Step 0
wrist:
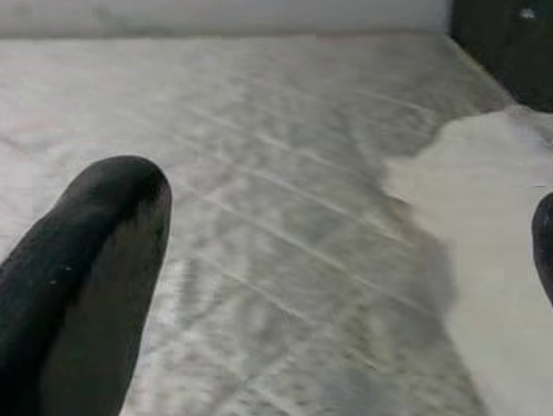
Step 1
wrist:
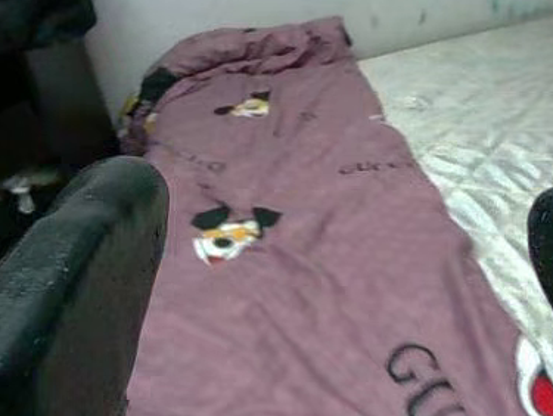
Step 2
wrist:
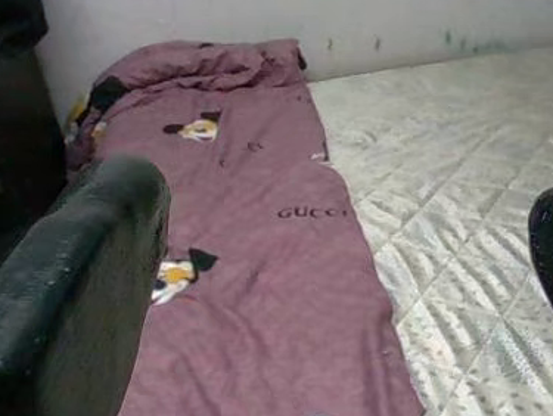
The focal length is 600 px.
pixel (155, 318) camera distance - 728 millimetres.
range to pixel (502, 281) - 713 millimetres.
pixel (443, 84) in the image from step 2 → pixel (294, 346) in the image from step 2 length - 868 millimetres.
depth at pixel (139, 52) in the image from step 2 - 1354 millimetres.
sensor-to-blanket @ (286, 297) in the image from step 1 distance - 628 millimetres.
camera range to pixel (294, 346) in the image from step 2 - 645 millimetres.
